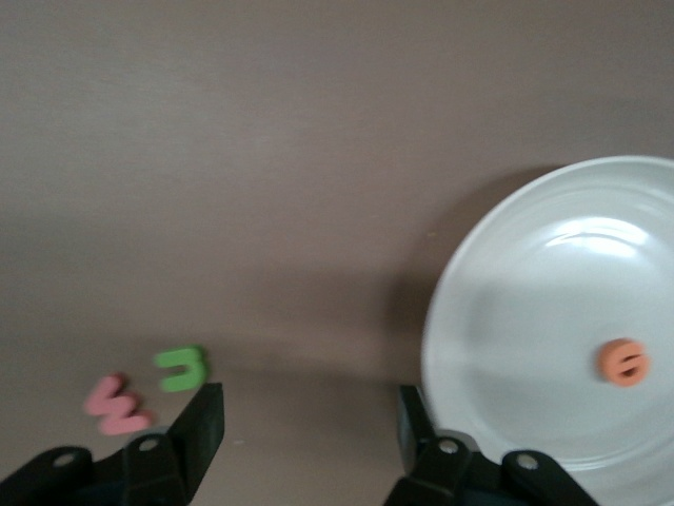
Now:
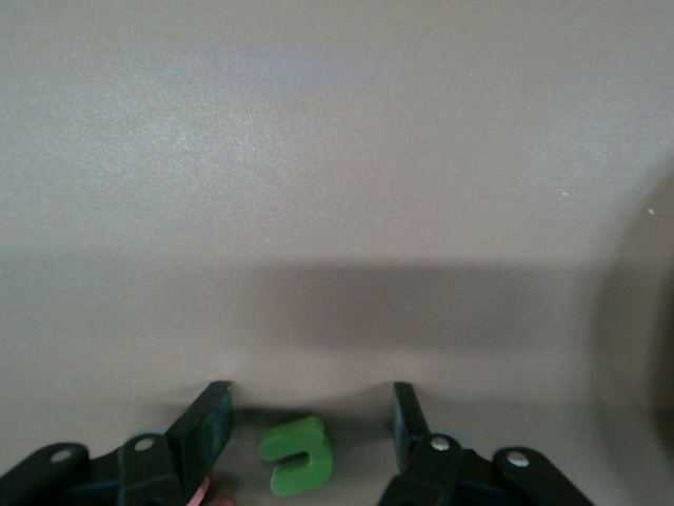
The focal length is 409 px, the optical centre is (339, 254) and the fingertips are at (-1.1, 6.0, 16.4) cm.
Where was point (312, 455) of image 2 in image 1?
[191, 368]
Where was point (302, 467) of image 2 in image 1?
[183, 375]
